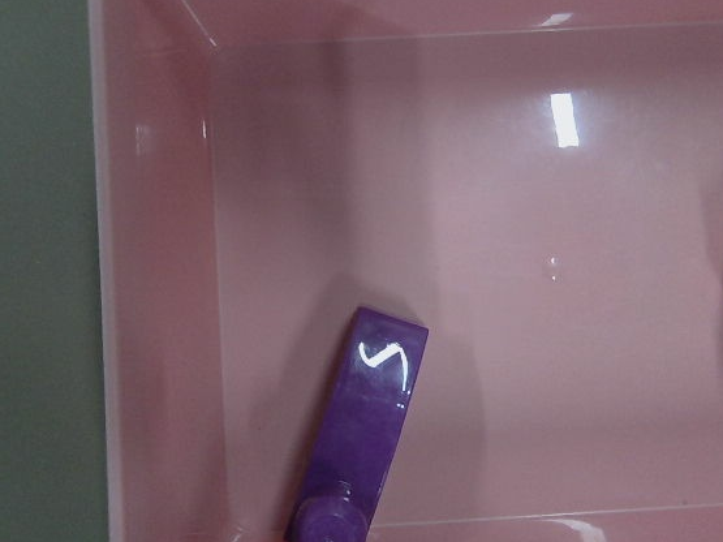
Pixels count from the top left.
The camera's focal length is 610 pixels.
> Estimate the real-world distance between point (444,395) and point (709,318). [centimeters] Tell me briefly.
Measured in 3D, the distance from point (444,395) to point (709,318) is 12.6 cm.
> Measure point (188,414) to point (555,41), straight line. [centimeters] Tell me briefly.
Between point (188,414) and point (555,41), the distance is 22.9 cm.
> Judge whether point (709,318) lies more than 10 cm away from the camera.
yep
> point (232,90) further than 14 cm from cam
yep
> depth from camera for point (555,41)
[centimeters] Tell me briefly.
The range from the camera to point (555,41) is 27.9 cm.
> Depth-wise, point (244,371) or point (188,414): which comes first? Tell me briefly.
Looking at point (244,371) and point (188,414), the camera sits closer to point (188,414).
